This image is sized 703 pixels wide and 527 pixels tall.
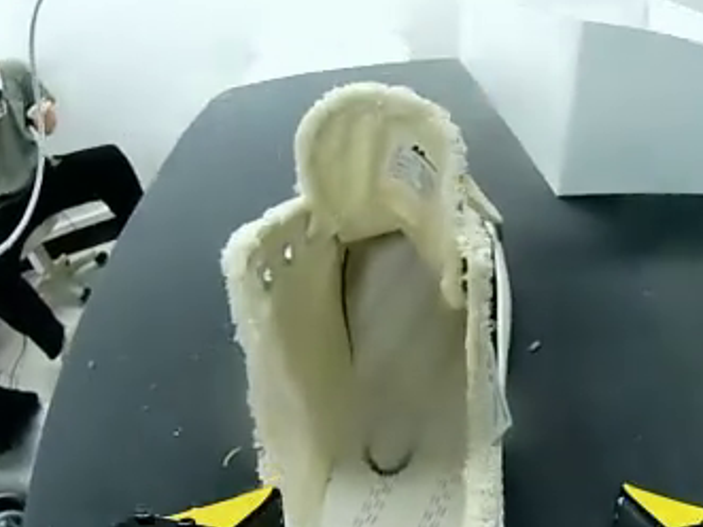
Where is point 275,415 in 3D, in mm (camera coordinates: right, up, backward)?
(-26, -48, -140)

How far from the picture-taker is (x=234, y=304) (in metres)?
0.140

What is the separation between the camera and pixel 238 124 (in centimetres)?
51.3

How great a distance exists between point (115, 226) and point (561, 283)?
1846mm

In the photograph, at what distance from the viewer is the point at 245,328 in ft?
0.457

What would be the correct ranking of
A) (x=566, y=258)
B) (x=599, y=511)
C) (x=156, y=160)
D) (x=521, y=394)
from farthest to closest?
(x=156, y=160)
(x=566, y=258)
(x=521, y=394)
(x=599, y=511)

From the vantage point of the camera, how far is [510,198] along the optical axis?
0.316m

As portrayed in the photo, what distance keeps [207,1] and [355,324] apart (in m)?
1.452

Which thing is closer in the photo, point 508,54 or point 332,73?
point 508,54

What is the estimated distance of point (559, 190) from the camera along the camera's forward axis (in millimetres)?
312

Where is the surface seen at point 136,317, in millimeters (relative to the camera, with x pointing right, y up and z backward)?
(-151, -31, -287)

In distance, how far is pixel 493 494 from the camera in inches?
4.59

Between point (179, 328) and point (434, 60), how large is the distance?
515mm

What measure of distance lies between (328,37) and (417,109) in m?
1.380

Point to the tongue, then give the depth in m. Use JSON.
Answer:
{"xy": [389, 177], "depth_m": 0.187}

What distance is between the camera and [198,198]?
15.37 inches

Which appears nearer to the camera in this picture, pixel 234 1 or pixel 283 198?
pixel 283 198

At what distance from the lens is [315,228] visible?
0.187 metres
